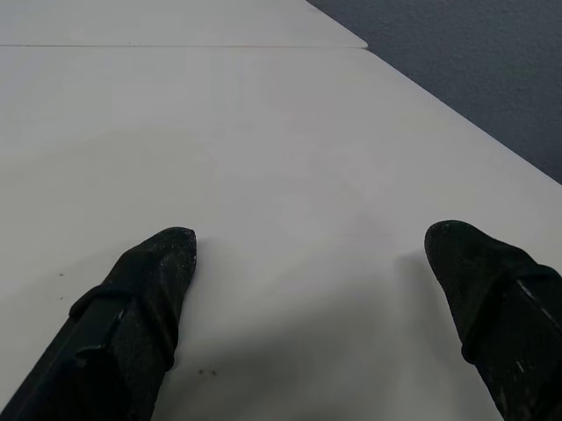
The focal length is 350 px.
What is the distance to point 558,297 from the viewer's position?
2.37 inches

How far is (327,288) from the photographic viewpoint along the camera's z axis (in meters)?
0.11

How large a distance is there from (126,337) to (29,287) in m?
0.05

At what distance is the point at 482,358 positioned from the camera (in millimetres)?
74

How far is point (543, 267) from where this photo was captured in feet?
0.22

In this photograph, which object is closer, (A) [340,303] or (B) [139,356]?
(B) [139,356]

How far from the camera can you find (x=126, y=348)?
6.1cm

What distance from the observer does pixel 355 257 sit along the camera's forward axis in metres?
0.12

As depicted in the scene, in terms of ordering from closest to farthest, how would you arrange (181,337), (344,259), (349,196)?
(181,337), (344,259), (349,196)

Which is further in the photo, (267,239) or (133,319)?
(267,239)

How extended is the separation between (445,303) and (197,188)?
0.09m

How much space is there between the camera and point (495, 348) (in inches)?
2.73

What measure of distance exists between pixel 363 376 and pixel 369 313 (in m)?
0.02

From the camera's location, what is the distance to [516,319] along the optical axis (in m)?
0.06

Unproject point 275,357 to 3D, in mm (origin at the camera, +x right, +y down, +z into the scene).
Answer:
(0, 37, 88)

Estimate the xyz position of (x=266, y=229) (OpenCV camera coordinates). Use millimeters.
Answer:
(-3, 6, 120)

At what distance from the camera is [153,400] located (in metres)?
0.07

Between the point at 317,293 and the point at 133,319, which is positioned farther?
the point at 317,293

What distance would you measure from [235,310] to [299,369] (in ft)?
0.07

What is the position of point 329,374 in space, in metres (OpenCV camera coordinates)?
(0.014, 0.041, 0.087)

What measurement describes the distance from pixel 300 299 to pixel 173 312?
3.9cm

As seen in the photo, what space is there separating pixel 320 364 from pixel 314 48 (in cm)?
27.1

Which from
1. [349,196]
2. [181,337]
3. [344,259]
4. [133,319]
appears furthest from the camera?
[349,196]
